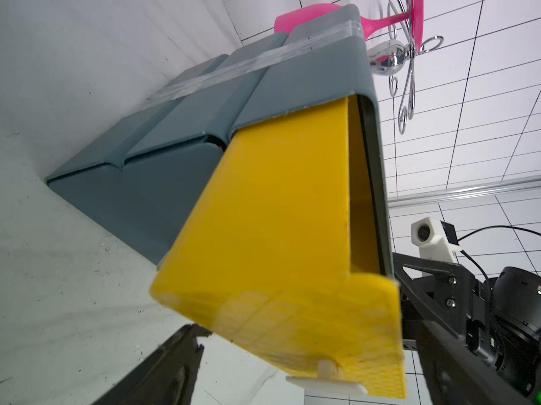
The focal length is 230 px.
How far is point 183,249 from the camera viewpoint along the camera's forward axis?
0.08m

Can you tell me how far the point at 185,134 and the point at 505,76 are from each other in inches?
27.85

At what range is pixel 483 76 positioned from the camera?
462 mm

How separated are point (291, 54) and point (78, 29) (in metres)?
0.19

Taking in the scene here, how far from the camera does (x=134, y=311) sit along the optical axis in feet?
0.73

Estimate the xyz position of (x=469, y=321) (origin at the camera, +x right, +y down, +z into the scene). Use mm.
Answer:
(176, 99, 178)

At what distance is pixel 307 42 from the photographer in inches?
6.64

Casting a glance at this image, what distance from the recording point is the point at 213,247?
71 mm

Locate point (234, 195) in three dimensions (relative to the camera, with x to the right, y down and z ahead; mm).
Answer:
(-12, -2, 84)

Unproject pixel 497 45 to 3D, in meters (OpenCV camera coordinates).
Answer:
(0.477, -0.313, 0.419)

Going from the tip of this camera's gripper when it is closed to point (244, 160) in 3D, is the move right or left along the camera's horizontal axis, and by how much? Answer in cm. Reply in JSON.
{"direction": "left", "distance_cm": 2.3}

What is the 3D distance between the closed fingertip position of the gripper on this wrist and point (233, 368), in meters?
0.30

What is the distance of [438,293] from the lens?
0.636 ft

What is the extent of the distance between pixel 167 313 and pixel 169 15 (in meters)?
0.34

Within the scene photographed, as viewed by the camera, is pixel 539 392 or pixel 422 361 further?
pixel 539 392

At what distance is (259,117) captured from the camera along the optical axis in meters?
0.11

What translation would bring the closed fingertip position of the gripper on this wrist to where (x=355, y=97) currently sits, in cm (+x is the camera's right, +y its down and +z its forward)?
(2.4, -9.4, 0.1)

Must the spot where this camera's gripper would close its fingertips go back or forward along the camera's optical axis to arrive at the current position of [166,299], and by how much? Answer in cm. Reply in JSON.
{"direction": "back", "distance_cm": 2.3}

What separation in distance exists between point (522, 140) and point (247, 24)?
30.28 inches

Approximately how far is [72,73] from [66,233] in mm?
120

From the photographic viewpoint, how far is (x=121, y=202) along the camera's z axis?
0.17 meters

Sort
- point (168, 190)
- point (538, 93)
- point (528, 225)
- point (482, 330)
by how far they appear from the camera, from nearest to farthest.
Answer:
point (168, 190) → point (482, 330) → point (538, 93) → point (528, 225)

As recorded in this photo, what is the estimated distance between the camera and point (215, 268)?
0.213 feet

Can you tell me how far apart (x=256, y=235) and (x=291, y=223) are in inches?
0.42

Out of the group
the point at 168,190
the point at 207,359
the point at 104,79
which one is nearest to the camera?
the point at 168,190

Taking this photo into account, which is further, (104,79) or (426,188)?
(426,188)

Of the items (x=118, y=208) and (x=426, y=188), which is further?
(x=426, y=188)
